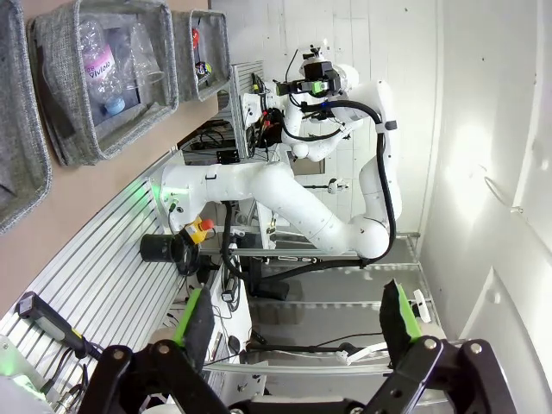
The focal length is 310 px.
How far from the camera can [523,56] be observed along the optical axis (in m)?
1.454

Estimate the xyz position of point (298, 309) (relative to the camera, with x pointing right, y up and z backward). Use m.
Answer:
(0.218, -1.040, -3.265)

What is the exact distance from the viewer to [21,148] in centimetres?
25.2

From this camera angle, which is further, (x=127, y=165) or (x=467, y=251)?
(x=467, y=251)

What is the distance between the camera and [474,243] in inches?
96.56

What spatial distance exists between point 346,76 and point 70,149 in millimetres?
712

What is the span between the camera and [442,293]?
311.1cm

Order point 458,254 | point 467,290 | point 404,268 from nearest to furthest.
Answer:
point 467,290, point 458,254, point 404,268

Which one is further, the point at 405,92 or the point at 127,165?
the point at 405,92

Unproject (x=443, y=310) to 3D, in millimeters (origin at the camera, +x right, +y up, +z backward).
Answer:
(1846, -1090, -3056)

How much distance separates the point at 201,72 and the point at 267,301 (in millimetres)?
2950

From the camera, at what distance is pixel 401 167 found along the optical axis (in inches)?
145.53

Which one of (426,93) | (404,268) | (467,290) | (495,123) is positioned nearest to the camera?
(495,123)

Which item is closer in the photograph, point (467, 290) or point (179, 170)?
point (179, 170)

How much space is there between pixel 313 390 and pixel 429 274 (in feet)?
6.944

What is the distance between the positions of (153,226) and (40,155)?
65.0cm

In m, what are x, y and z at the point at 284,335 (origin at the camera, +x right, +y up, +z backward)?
(0.056, -1.253, -3.021)

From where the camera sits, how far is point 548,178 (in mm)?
1429

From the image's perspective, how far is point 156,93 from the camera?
55.6 cm

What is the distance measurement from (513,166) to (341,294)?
2237mm

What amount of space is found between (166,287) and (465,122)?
2.934m

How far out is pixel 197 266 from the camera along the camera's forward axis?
114.8 cm

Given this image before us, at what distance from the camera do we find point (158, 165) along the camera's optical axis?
2.953ft
